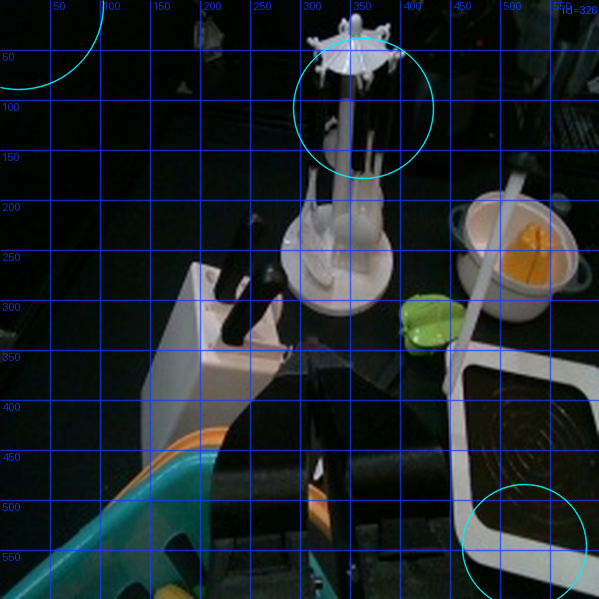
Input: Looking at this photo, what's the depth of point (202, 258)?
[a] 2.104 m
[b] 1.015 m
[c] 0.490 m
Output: c
